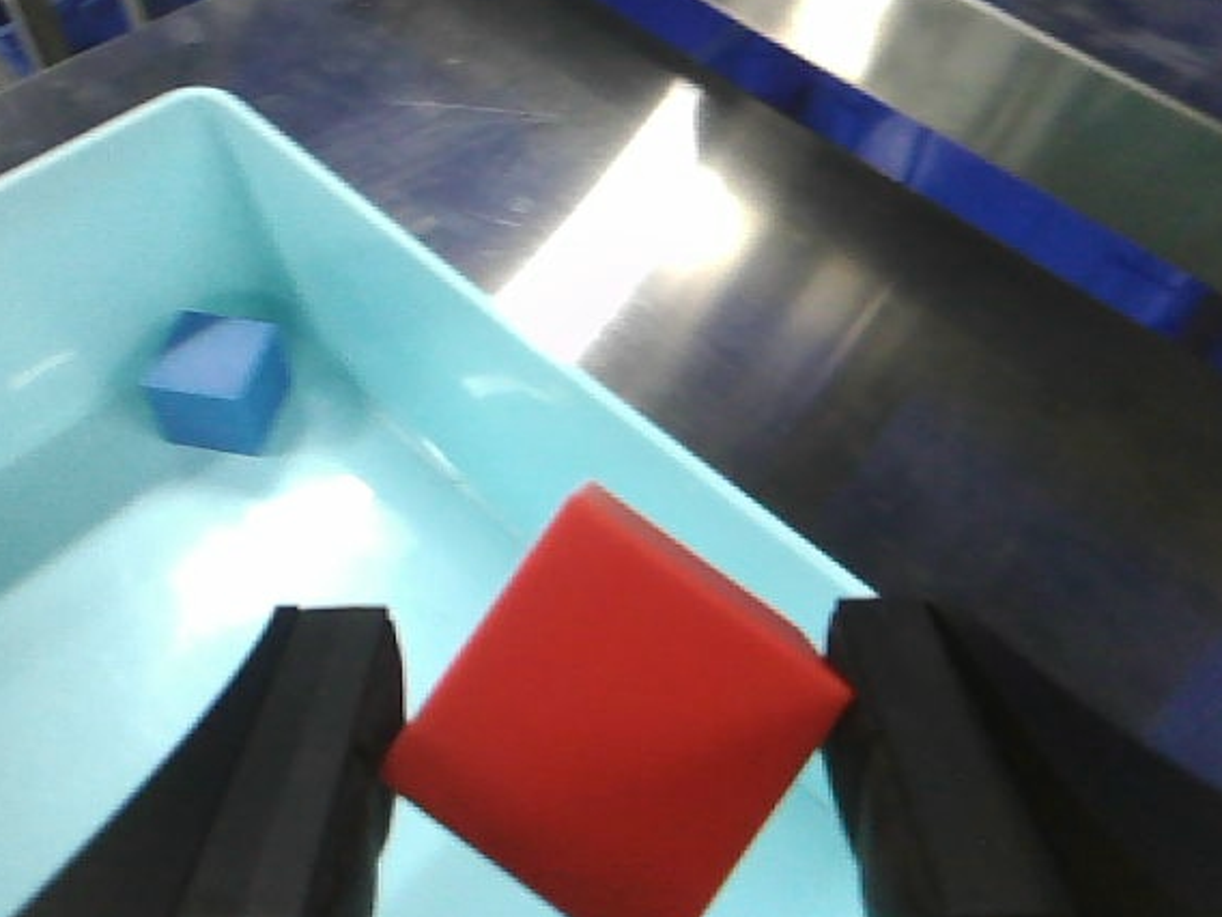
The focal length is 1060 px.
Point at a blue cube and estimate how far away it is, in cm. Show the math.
Location: (216, 386)
Edges: (149, 370), (285, 393)
Size in the image = sqrt((285 - 149)^2 + (393 - 370)^2) = 138 px
Physical size ≈ 4.7 cm
Depth = focal length * physical size / size in the image = 1060 * 4.7 / 138 = 36.1 cm
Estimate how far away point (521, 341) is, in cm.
30.1
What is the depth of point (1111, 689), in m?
0.35
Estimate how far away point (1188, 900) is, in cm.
6.2
